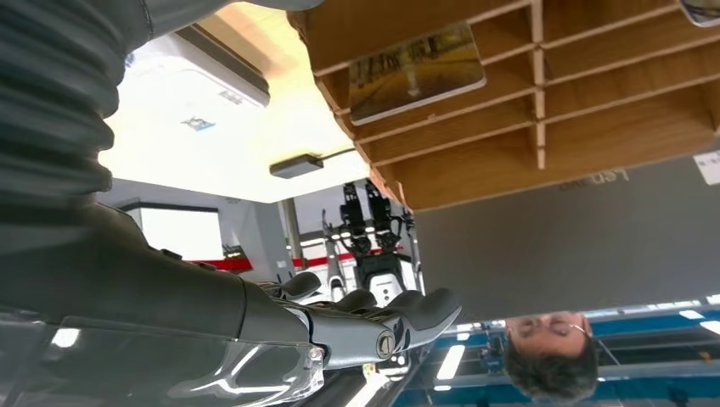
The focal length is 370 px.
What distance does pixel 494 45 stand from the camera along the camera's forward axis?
0.552ft

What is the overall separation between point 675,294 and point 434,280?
20.2 centimetres

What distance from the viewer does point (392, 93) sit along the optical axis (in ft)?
0.485

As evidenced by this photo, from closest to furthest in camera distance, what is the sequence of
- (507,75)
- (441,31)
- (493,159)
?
(441,31) → (507,75) → (493,159)

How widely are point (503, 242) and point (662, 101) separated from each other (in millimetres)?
170

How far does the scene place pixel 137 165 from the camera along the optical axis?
459 millimetres

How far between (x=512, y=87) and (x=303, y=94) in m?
0.224

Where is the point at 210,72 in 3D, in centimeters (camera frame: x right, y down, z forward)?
(-10.0, -9.2, 24.7)

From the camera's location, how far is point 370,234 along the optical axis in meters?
2.516

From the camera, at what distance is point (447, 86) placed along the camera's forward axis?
0.138 m

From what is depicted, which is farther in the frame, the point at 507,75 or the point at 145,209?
the point at 145,209

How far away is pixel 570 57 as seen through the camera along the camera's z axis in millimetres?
179

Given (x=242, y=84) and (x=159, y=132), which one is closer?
(x=242, y=84)

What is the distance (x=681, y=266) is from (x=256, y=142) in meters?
0.449

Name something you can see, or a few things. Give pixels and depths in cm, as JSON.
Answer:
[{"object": "picture-printed card", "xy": [416, 71], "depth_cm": 14.9}]

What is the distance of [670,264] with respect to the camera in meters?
0.310

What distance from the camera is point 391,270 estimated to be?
2.404 m

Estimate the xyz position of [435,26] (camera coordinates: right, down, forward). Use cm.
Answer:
(3.2, -7.7, 15.4)
